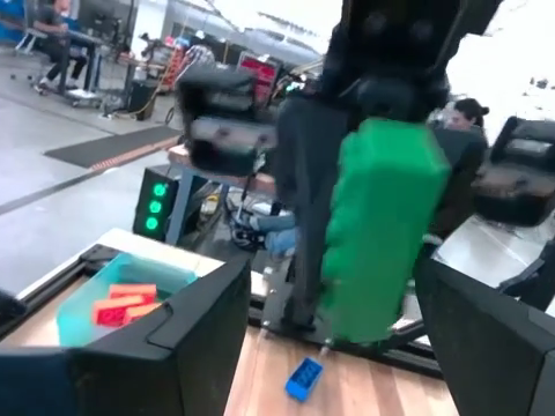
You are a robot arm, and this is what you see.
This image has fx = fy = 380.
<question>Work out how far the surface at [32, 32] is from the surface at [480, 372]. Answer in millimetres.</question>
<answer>6734 mm</answer>
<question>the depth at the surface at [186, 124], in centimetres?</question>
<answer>18.2 cm</answer>
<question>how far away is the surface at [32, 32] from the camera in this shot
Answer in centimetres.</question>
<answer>537.2 cm</answer>
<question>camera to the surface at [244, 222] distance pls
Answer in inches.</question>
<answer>94.5 in</answer>
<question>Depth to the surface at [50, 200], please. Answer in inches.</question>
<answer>112.7 in</answer>
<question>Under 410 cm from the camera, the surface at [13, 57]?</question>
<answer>No</answer>
